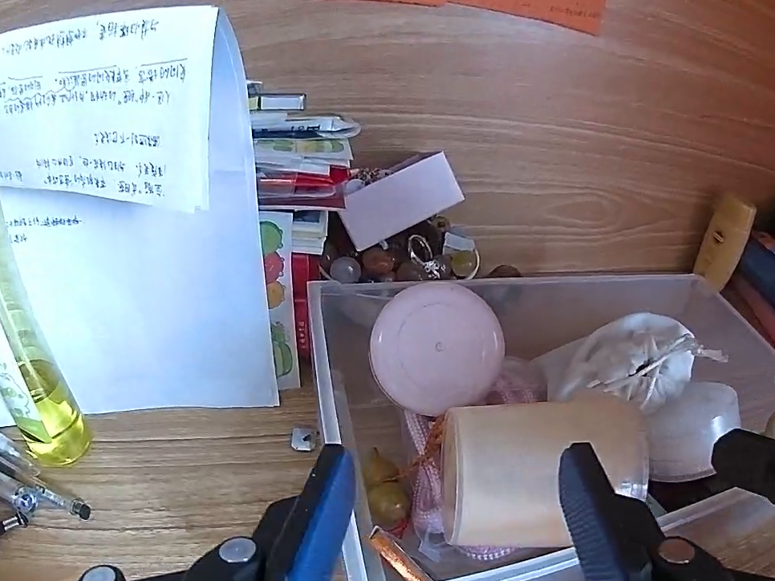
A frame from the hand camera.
Does nudging the white drawstring pouch at pixel (635, 367) toward the right edge of the picture mean closing in on the pink round jar at pixel (439, 347) sideways?
1) yes 2) no
2
If the image were rotated 180 degrees, which side of the white drawstring pouch at pixel (635, 367) would the pink round jar at pixel (439, 347) be on, left or right?
1) left 2) right
2
If the peach jar at pixel (523, 479) were slid straight up to the top edge of the photo, would it still be in the left half?
1) no 2) yes
1
At a constant speed, which of the peach jar at pixel (523, 479) or the white drawstring pouch at pixel (635, 367) would the camera reach later if heading straight for it?
1) the peach jar 2) the white drawstring pouch
2
Someone directly in front of the camera, looking back at it, wants to face the peach jar at pixel (523, 479). Should they turn right or left?
1) left 2) right
1
